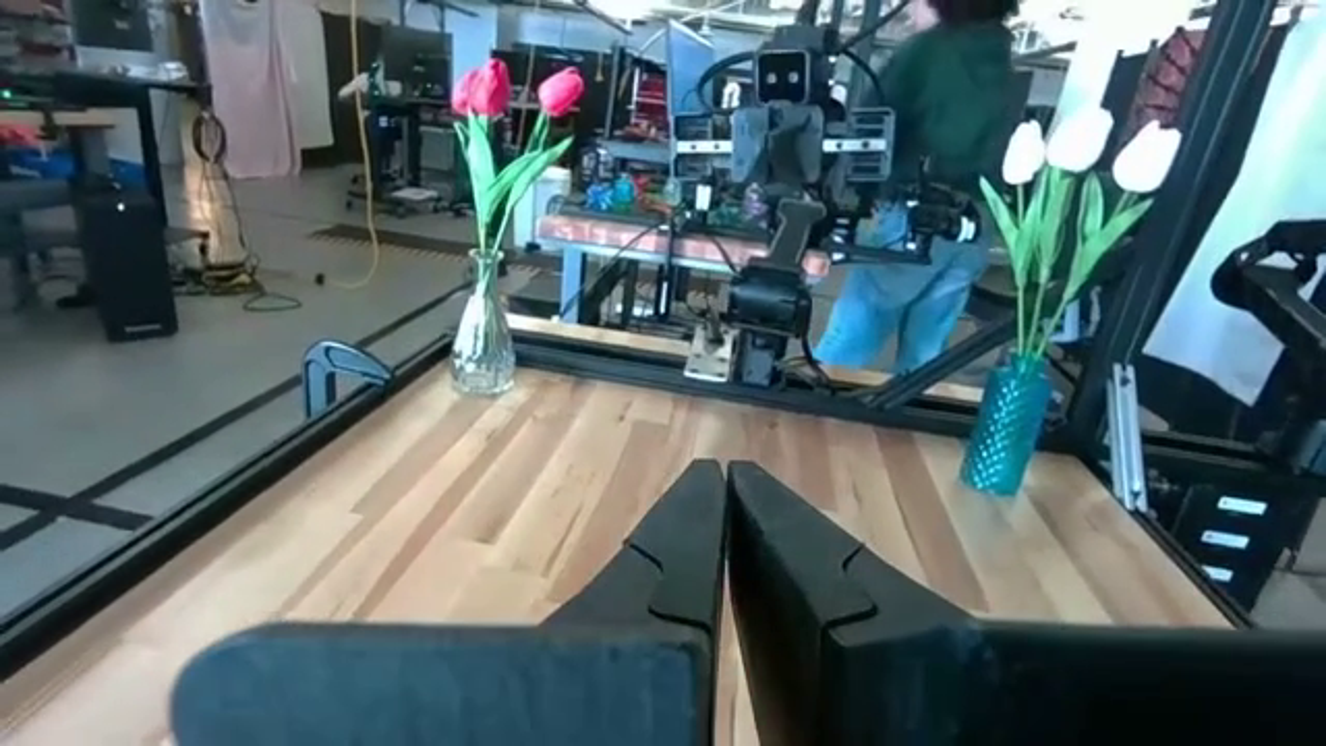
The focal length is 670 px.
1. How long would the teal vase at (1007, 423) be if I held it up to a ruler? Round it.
It comes to about 13 cm.
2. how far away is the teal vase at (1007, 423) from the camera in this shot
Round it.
61 cm from the camera.
